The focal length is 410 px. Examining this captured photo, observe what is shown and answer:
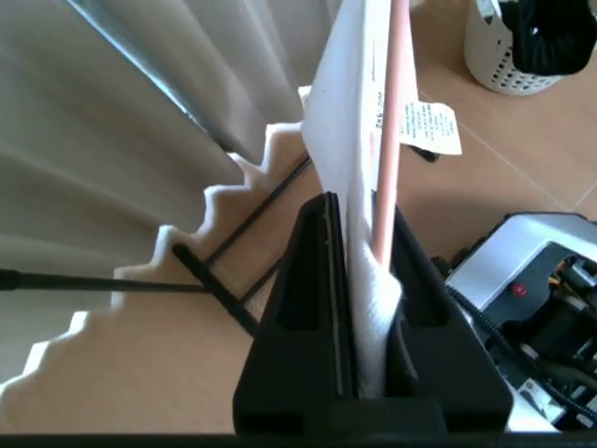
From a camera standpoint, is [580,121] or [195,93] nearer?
[195,93]

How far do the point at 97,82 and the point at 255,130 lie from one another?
1.884ft

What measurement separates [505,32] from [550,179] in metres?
0.472

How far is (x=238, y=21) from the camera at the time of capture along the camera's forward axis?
78.9 cm

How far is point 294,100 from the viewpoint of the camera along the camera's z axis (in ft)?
3.911

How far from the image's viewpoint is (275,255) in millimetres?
1253

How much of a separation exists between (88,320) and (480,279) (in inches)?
48.75

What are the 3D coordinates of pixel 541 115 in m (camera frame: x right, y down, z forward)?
(0.747, -0.335, 1.186)

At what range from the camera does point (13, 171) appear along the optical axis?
68.2 centimetres

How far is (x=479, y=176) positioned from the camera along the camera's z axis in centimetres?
119.0

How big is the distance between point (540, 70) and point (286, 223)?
78.5 cm

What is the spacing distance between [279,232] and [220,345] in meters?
0.392

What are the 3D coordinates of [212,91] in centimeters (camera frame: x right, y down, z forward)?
(-18.8, -29.2, 89.1)

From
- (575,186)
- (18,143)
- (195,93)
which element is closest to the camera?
(18,143)

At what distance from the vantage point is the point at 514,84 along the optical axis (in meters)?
1.111

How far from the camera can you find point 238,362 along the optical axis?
121.9 centimetres

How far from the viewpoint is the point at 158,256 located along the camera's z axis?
1.331 m

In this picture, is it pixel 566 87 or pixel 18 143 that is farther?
pixel 566 87

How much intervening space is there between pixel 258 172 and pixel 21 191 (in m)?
0.692

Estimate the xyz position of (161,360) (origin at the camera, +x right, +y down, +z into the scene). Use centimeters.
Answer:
(-43.1, 43.0, 128.3)

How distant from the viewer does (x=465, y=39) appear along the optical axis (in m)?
1.192

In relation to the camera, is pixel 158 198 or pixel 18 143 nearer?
pixel 18 143

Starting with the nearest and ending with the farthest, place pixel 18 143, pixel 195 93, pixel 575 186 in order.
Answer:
pixel 18 143
pixel 195 93
pixel 575 186
